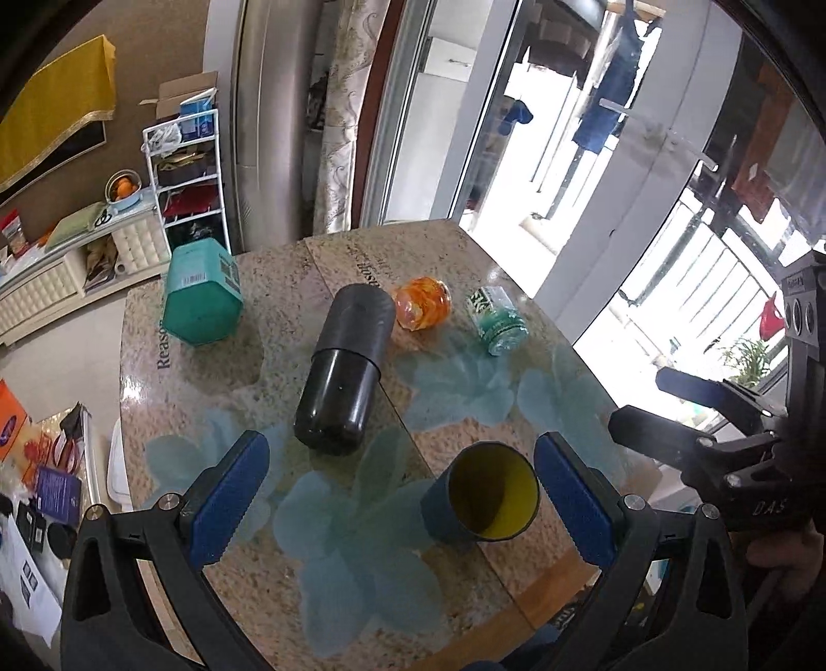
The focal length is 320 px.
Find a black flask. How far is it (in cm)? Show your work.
Location: (345, 369)
Edges: (312, 359), (379, 378)
Span in pixels = √((379 − 312)² + (378 − 359)²) = 70 px
True span ≈ 7.0 cm
Depth = focal length × true span ÷ span in pixels = 320 × 7.0 ÷ 70 = 32.0 cm
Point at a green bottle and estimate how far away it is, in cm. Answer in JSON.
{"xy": [500, 324], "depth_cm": 39.3}
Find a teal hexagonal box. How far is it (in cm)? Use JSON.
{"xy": [205, 304], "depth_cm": 30.7}
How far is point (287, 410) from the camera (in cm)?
32.5
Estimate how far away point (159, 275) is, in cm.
126.8
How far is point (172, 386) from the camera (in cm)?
30.3
